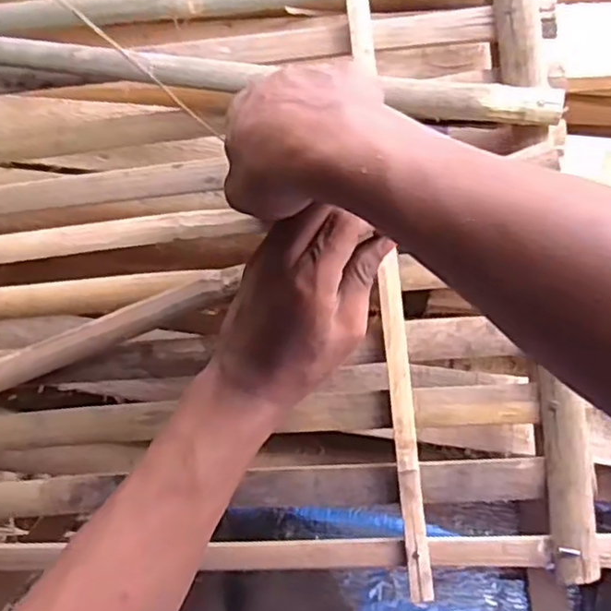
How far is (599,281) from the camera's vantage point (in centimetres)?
18.8

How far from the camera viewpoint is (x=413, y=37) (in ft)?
1.347

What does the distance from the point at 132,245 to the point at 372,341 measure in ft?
0.531

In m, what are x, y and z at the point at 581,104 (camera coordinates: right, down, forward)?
(0.196, -0.143, 0.486)

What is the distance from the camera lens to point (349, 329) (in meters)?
0.363

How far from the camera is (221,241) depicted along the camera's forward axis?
1.401 feet

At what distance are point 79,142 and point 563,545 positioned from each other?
14.93 inches

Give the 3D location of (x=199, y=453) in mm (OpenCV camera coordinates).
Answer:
(-54, 75, 339)

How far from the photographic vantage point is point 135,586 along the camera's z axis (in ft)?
1.006

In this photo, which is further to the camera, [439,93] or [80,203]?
[80,203]

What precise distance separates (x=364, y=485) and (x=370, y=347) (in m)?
0.083

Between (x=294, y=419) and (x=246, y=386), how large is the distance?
0.202 ft

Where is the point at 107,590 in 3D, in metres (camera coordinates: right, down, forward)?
(-0.091, 0.130, 0.303)

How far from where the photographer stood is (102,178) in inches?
16.88

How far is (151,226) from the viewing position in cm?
42.0

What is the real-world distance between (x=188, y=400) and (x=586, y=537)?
237mm

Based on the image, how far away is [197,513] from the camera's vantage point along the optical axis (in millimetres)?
328

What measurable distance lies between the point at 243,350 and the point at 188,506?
0.084 meters

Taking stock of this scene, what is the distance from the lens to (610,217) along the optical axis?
0.196 metres
